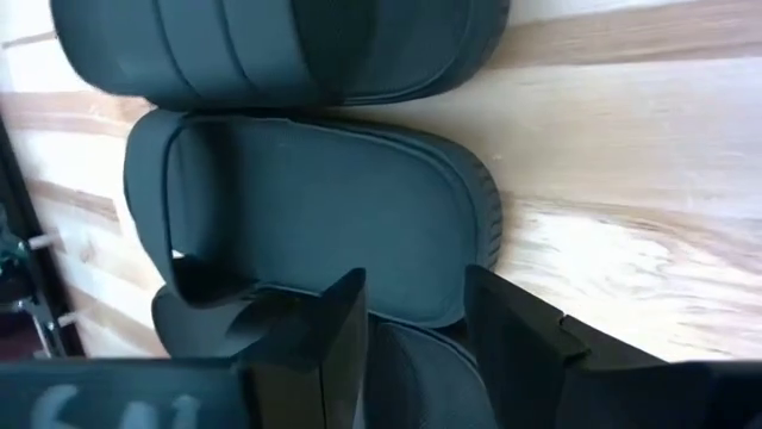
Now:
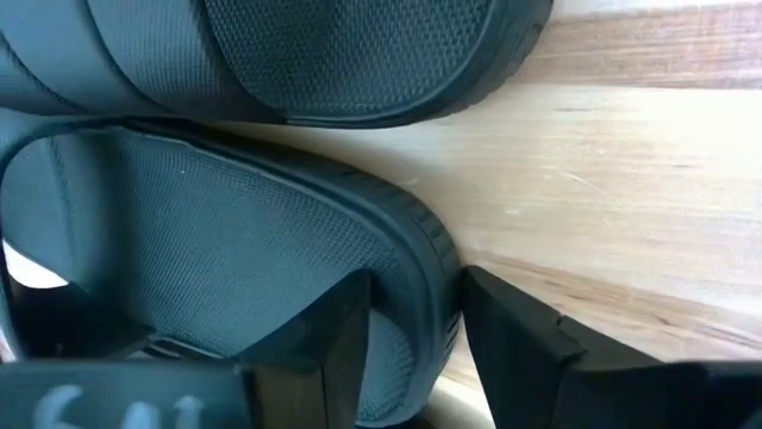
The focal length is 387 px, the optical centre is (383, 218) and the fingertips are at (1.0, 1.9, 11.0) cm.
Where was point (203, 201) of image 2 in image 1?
[297, 168]
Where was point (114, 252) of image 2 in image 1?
[222, 225]
